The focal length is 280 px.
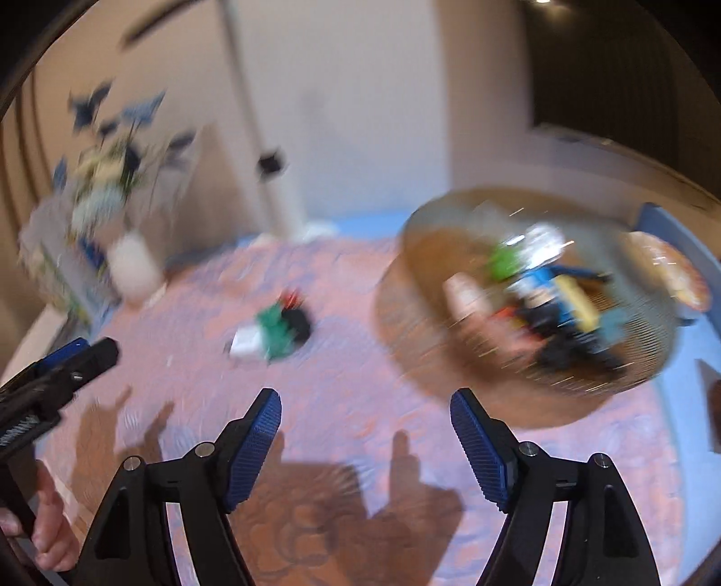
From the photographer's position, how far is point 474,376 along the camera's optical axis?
0.652ft

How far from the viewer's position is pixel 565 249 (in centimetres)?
26.3

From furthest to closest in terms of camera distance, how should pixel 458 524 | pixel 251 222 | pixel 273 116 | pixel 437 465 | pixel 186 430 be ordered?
pixel 251 222, pixel 273 116, pixel 186 430, pixel 437 465, pixel 458 524

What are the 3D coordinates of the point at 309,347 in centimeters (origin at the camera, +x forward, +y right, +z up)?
(24.8, -4.9, -2.5)

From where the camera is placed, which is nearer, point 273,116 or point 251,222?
point 273,116

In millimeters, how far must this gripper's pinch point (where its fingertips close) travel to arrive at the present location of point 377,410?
72

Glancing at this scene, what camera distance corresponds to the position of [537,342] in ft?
0.612

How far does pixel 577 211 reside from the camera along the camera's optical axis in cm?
24.1

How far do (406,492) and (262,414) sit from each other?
113mm

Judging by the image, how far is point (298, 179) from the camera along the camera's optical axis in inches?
15.69

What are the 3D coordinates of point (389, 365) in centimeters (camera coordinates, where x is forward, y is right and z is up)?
(22.1, 2.1, -3.7)

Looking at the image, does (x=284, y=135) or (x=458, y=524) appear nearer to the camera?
(x=458, y=524)

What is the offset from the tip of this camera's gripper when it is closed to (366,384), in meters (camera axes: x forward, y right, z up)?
(0.083, 0.001, -0.014)

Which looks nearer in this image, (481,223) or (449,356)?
(449,356)

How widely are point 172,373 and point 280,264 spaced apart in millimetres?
182

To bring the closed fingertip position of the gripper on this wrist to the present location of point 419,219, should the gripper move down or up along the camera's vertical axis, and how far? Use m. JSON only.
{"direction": "up", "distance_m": 0.131}

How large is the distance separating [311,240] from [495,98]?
13.86 inches

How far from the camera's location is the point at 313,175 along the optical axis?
39.3 centimetres

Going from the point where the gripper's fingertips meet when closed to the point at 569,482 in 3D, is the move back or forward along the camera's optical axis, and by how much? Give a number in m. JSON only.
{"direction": "back", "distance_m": 0.076}

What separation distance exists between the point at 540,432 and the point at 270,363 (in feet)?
0.752

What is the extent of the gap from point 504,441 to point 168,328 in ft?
1.245

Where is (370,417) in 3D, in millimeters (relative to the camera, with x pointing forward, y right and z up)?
(192, 5, -71)

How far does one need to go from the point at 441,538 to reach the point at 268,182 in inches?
15.64

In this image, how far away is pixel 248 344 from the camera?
228 millimetres

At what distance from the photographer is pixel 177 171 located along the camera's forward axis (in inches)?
14.59

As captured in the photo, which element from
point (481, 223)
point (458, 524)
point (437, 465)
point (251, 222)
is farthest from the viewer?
point (251, 222)

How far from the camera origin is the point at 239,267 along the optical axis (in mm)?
339
